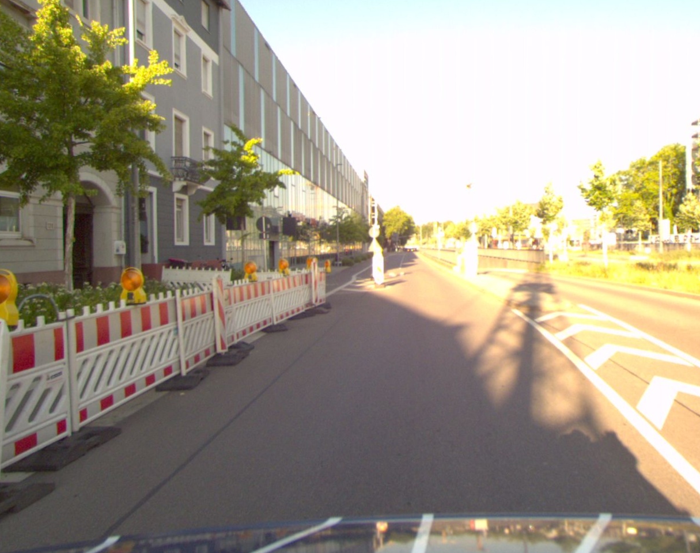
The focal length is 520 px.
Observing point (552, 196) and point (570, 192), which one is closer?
point (552, 196)

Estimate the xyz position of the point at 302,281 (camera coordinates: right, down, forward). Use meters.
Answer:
(-1.01, 0.10, 12.89)

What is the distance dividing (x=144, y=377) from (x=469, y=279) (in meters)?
19.7

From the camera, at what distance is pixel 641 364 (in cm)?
662

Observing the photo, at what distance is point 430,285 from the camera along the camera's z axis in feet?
75.7

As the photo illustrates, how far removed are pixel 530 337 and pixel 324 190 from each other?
5875 centimetres

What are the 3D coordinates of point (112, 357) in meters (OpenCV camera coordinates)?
(-2.14, 0.74, 5.36)

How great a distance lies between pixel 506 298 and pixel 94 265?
14.2 metres

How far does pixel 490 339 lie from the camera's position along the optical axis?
9165 millimetres

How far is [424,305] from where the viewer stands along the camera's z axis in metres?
15.1

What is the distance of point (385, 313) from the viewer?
13473mm

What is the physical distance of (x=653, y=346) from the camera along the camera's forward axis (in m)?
7.58

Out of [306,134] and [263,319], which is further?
[306,134]

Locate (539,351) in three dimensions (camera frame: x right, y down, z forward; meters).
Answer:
(2.98, 1.16, 7.81)

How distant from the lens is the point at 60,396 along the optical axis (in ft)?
15.1

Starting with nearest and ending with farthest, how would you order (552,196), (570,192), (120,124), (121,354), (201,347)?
(121,354) → (201,347) → (120,124) → (552,196) → (570,192)

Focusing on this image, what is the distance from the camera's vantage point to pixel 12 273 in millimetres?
15238

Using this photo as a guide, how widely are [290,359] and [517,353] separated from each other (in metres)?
3.53

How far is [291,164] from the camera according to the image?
48.1 meters

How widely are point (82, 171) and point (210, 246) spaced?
58.7ft

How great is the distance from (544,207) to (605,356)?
29960 mm

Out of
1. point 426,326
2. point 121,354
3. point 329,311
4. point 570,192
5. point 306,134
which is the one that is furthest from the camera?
point 306,134

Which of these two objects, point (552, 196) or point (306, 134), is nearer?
point (552, 196)
